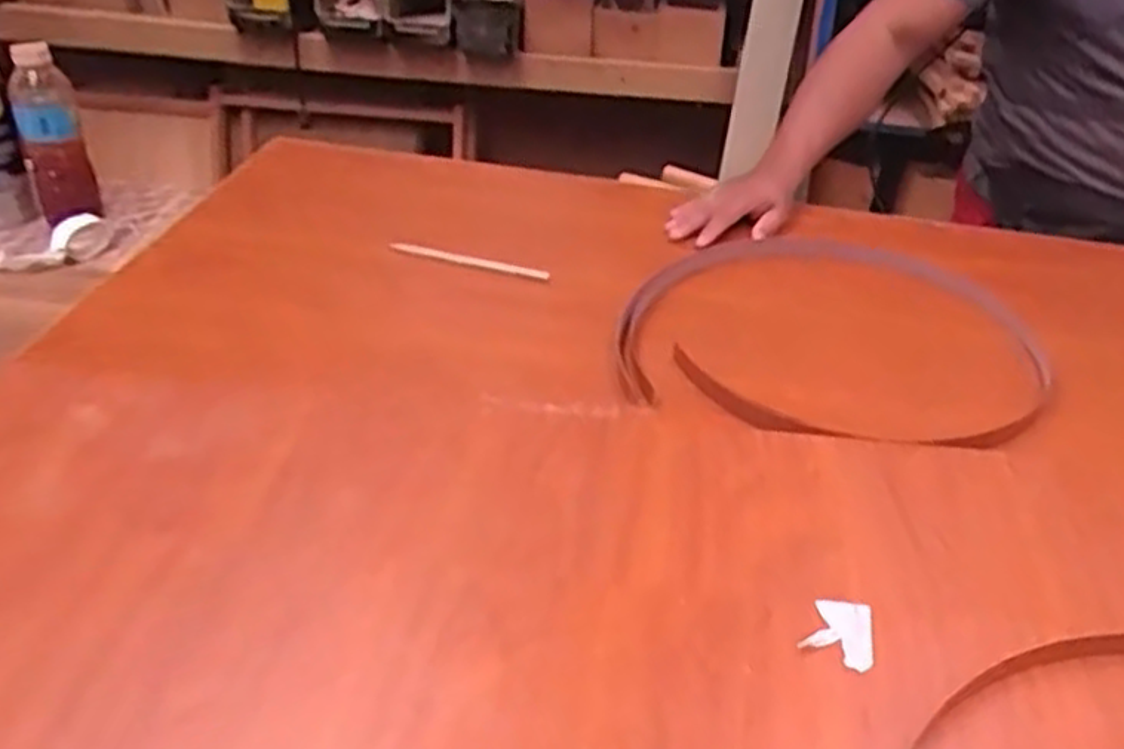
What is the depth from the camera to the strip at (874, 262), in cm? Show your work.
Edge pixels: (617, 325), (1053, 371)
Real span across the view: about 41.4 cm
Apparent span = sqrt((1053 - 617)^2 + (371 - 325)^2) = 438 px
Focal length: about 1000 px
Distance = focal length * real span / apparent span = 1000 * 41.4 / 438 = 94.5 cm
